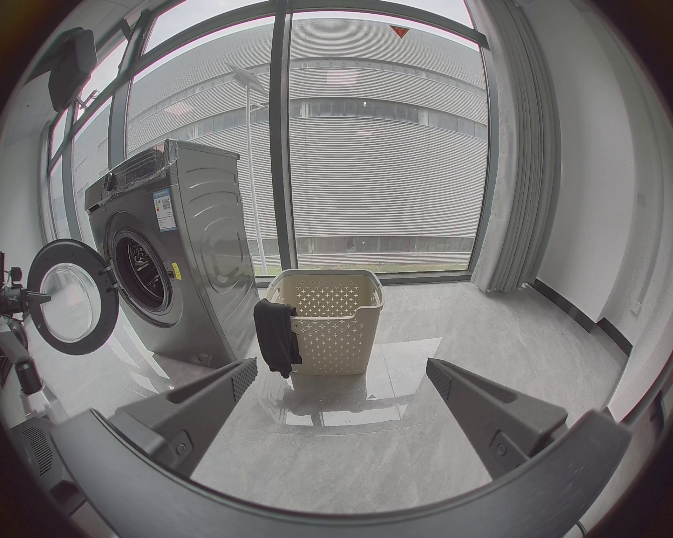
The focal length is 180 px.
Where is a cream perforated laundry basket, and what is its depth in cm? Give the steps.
Pixel: (337, 303)
Opposite edges: (324, 269), (325, 375)
Apparent span = √((325 − 324)² + (375 − 269)²) = 106 px
Actual span ≈ 41.1 cm
Distance from the camera = focal length × actual span / apparent span = 180 × 41.1 / 106 = 69.8 cm
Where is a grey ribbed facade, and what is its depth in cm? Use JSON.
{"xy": [377, 180], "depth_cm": 106.7}
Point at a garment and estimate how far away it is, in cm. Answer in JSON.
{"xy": [279, 346], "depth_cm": 48.8}
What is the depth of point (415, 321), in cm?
92.5
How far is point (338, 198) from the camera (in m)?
1.108
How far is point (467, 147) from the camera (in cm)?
95.4
